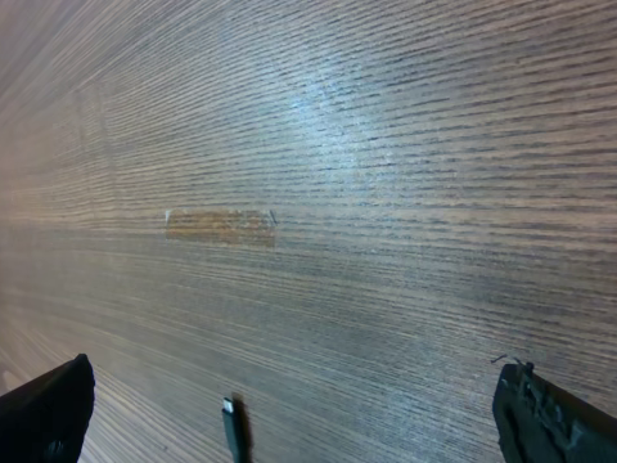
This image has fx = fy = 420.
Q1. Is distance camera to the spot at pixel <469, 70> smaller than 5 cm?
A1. No

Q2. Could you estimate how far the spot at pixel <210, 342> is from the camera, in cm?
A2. 23 cm

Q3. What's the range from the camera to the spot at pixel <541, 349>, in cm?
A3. 12 cm

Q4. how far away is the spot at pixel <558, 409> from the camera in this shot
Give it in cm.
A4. 7 cm

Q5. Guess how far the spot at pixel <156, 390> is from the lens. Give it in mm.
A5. 282 mm

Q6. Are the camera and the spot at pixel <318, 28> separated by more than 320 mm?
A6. No

